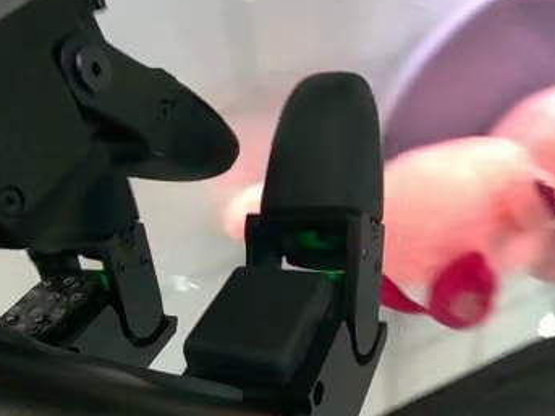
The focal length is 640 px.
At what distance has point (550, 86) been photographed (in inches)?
14.12

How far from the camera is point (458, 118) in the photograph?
0.353 meters

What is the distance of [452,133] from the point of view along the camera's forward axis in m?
0.357

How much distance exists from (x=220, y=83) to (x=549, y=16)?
0.563 ft

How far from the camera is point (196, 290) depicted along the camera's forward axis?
359 mm

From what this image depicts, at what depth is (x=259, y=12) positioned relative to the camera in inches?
10.82

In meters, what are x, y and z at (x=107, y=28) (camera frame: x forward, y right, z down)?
(0.250, -0.064, -0.067)

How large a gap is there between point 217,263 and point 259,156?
0.228 ft

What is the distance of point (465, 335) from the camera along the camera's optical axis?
0.520 meters

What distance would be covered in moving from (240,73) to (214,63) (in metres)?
0.013

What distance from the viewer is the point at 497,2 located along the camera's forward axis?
1.010 ft

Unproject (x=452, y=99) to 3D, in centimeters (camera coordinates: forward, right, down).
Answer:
(34.3, 9.3, -5.7)

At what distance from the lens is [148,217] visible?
1.028ft

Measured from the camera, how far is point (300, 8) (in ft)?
0.925

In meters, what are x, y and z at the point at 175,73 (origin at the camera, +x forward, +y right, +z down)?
(0.274, -0.042, -0.055)
